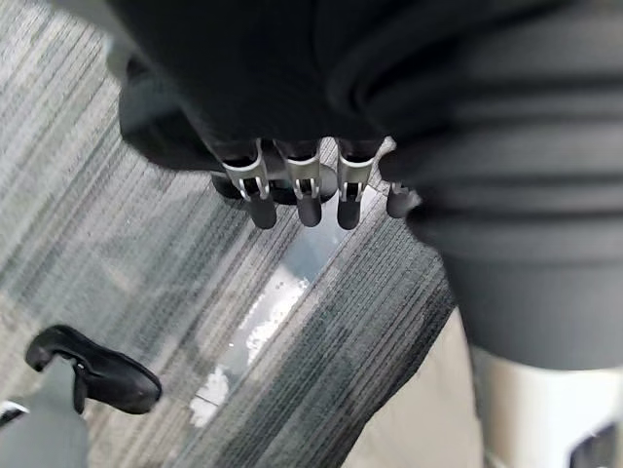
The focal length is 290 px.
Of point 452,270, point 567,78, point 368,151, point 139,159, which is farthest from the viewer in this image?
point 139,159

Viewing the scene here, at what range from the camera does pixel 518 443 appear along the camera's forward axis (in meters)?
0.071

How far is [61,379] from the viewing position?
42.1 centimetres

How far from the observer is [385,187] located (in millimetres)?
467

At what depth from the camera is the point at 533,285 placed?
5.6 cm

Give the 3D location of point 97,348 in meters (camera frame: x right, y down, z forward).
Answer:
(-0.355, 0.168, 0.473)

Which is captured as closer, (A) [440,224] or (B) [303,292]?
(A) [440,224]

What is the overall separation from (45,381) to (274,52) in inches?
21.86

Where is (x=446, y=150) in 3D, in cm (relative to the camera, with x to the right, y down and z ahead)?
(2.4, -1.8, 5.7)

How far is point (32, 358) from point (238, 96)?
2.026 ft

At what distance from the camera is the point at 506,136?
0.051 meters

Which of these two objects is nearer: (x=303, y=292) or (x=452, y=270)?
(x=452, y=270)

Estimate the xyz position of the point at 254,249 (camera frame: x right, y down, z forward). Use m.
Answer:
(-0.103, 0.009, 0.466)

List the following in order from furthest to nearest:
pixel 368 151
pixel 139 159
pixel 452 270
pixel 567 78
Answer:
1. pixel 139 159
2. pixel 368 151
3. pixel 452 270
4. pixel 567 78

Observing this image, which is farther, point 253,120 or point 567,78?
point 253,120

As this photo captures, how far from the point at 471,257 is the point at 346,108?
0.151 feet

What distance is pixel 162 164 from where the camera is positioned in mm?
148

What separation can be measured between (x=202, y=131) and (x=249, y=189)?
0.177 ft

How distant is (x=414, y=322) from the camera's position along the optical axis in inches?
18.37

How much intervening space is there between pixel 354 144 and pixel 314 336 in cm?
39.4

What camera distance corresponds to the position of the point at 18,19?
1.371 feet

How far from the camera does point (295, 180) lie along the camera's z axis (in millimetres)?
159
